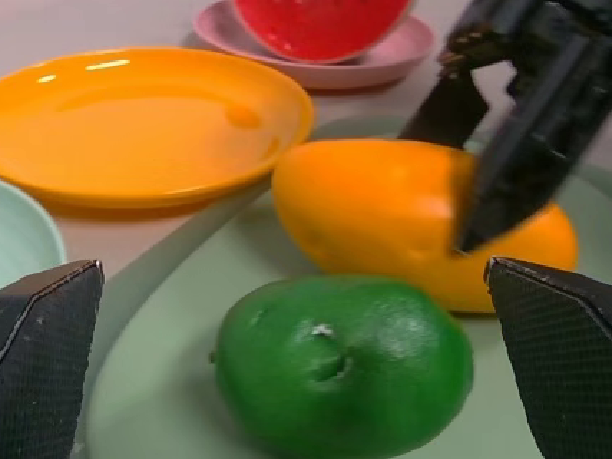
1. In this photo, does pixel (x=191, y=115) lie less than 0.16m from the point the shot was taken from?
no
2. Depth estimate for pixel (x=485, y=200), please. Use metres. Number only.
0.182
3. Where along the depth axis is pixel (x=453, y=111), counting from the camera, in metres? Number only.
0.262
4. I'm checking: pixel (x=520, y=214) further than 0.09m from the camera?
yes
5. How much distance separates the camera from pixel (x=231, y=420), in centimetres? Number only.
16.3
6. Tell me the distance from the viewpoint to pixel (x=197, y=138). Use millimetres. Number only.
318
